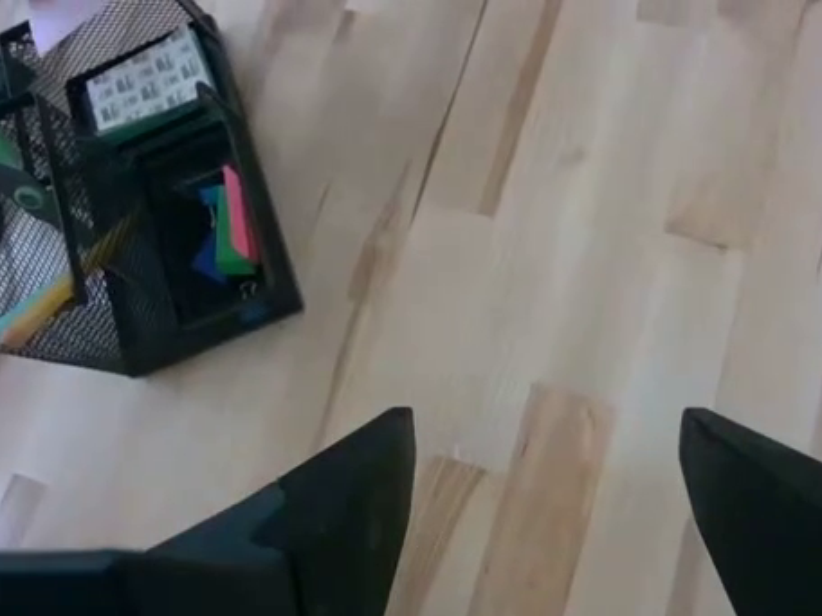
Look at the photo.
Prompt: Is my hand over to the right of the green-white patterned block at (145, 81)?
(a) No (b) Yes
Response: b

Prompt: Look at the green-white patterned block at (145, 81). Is the pencil at (40, 307) farther from the camera than that, or closer?
(a) farther (b) closer
Response: b

Prompt: In the image, does the gripper appear to the left of the pencil at (40, 307)?
(a) Yes (b) No
Response: b

Prompt: Which is it in the photo: is the green-white patterned block at (145, 81) up or down from the pencil at (40, 307)?
(a) up (b) down
Response: a

